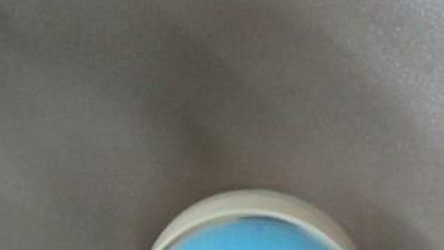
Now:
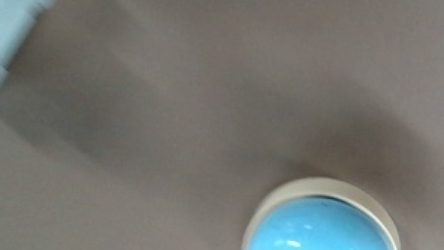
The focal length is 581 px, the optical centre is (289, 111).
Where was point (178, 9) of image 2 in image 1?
out of view
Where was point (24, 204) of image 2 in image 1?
out of view
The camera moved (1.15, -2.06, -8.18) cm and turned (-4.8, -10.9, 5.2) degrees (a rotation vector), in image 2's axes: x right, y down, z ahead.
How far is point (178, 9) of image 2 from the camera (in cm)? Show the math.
Same point in image 1: out of view, so can't triangulate
Estimated depth ≈ 22.3 cm
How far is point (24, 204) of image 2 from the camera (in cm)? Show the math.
Same point in image 1: out of view, so can't triangulate
Estimated depth ≈ 26.3 cm
